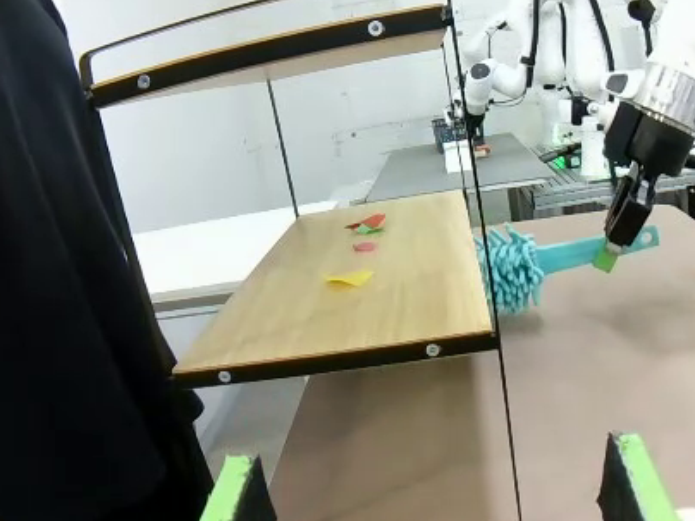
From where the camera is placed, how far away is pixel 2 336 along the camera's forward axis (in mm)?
458

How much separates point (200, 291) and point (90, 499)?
2.081ft

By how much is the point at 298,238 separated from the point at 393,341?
0.289 m

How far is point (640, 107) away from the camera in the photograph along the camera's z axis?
57.9cm

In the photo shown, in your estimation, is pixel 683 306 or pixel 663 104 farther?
pixel 683 306

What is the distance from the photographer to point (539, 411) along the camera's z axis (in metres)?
0.529

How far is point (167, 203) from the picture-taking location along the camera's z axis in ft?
7.295

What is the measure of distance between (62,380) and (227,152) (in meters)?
2.377

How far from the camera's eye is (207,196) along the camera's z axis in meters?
2.534

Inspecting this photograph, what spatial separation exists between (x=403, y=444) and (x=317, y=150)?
9.971ft

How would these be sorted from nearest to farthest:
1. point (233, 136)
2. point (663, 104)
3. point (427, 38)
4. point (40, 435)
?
point (427, 38)
point (40, 435)
point (663, 104)
point (233, 136)

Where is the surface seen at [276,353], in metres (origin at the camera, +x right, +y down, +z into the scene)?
(-0.043, 0.055, 0.368)

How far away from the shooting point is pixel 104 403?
0.539m

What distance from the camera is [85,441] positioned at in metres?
0.518

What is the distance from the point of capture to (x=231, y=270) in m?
1.183

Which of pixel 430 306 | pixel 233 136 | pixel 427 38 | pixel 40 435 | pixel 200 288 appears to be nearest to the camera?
pixel 427 38

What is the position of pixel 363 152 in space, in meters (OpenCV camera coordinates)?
(0.088, -0.605, 3.449)

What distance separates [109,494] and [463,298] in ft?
1.260

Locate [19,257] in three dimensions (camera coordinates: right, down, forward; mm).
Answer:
(-273, -4, 470)

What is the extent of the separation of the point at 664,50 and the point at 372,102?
2893mm

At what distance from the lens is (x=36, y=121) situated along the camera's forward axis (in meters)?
0.529

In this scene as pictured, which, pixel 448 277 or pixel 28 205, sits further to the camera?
pixel 28 205

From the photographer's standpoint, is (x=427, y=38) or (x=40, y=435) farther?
(x=40, y=435)
